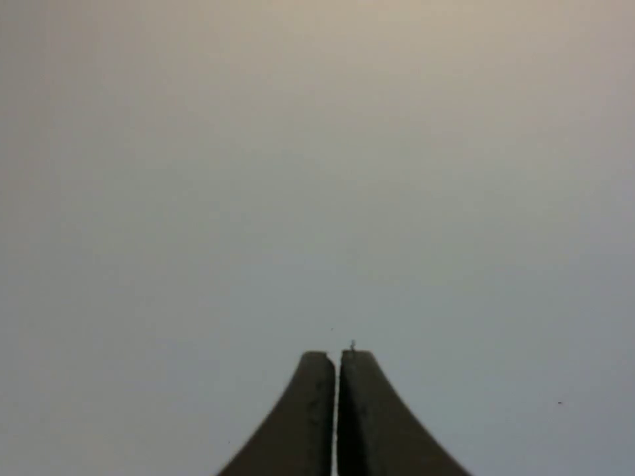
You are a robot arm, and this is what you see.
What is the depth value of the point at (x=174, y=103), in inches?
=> 22 in
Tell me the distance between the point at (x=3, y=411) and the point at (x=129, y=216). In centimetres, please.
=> 21 cm
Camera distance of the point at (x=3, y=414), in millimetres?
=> 553 mm
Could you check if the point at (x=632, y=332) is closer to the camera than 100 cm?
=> yes
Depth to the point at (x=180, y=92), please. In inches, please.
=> 22 in
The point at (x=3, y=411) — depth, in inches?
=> 22 in
